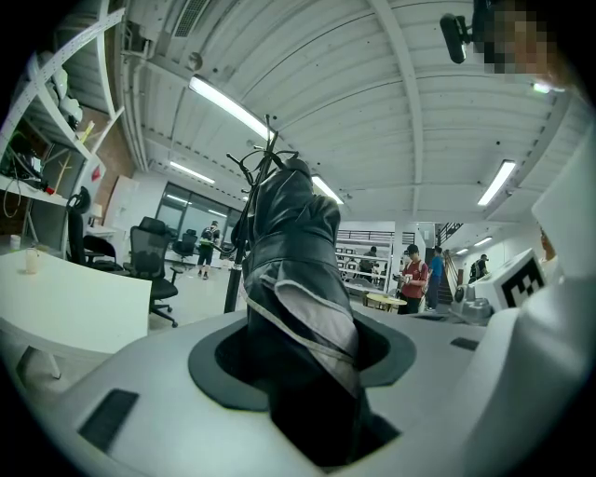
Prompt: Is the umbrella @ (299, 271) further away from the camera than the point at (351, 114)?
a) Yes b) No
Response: b

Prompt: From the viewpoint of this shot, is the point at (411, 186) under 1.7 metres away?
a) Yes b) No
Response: b

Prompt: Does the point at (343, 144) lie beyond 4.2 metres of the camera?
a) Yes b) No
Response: b

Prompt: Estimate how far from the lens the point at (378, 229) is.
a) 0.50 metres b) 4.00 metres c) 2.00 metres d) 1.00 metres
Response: b

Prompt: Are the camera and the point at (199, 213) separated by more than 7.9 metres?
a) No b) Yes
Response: a

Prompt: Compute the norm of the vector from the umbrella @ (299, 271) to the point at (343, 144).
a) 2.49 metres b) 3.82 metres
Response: a

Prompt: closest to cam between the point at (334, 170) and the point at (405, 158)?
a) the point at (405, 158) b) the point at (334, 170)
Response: a

